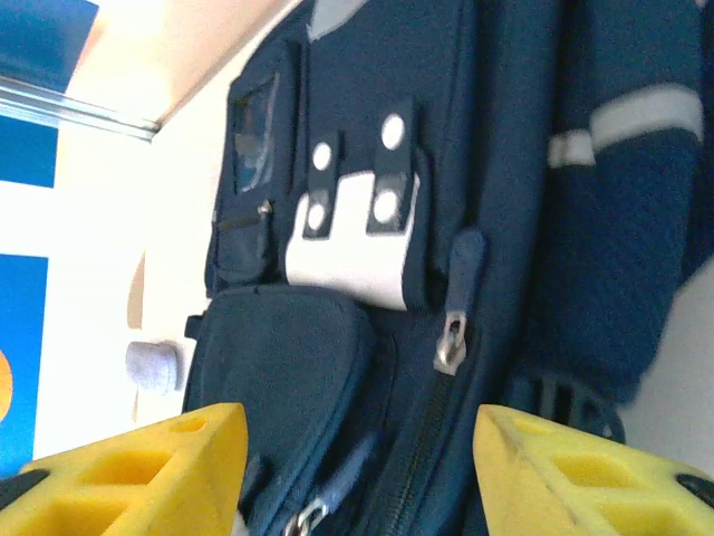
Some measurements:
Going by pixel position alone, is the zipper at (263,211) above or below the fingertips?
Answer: above
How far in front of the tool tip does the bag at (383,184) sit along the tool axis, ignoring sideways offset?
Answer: 0.124 metres
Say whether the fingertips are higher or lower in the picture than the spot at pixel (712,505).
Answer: higher
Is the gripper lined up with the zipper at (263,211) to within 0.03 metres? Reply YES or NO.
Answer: NO
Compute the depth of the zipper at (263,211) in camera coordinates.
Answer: 0.284 metres
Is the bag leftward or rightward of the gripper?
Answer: right
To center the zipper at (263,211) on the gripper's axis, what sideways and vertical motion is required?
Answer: left: 0.062 metres, down: 0.023 metres
